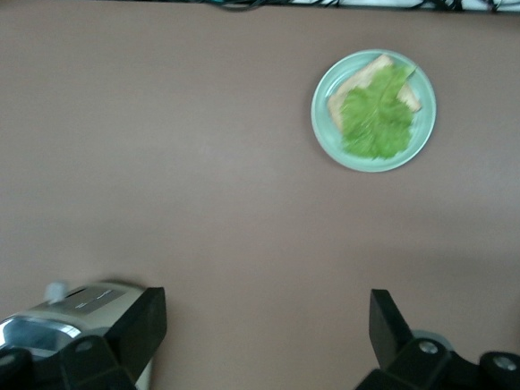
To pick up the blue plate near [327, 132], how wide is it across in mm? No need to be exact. about 198 millimetres
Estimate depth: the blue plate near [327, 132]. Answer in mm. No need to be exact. about 577 millimetres
